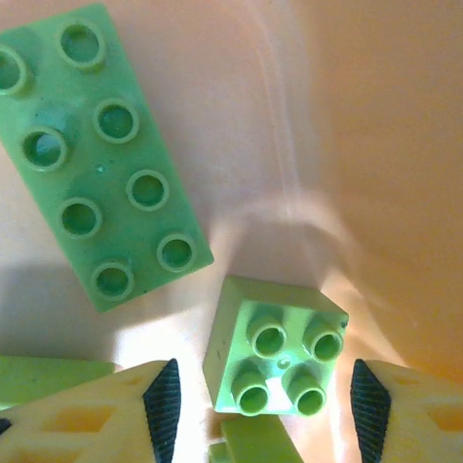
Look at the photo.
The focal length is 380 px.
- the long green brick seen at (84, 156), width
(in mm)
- Probably around 30 mm.
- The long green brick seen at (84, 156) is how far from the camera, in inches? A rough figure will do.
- I'd estimate 3 in.
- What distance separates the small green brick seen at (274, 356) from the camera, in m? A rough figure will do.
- About 0.10 m from the camera.
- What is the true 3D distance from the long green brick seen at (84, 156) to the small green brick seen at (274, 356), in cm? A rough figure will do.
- About 6 cm apart.
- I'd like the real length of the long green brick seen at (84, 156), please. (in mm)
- It measures roughly 60 mm.
